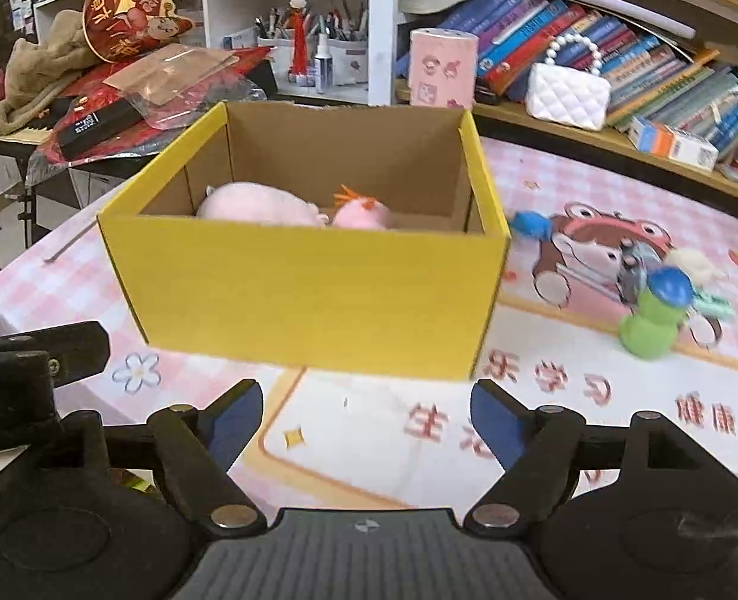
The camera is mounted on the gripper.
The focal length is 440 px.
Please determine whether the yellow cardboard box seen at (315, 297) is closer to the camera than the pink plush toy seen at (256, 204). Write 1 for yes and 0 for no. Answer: 1
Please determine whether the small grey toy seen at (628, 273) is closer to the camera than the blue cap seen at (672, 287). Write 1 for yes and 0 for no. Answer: 0
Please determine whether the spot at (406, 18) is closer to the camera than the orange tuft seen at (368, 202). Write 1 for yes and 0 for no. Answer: 0
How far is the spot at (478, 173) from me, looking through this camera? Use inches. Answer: That's 11.6 in.
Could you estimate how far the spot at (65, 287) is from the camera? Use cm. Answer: Close to 36.2 cm.
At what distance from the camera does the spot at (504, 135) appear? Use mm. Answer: I'd estimate 673 mm.
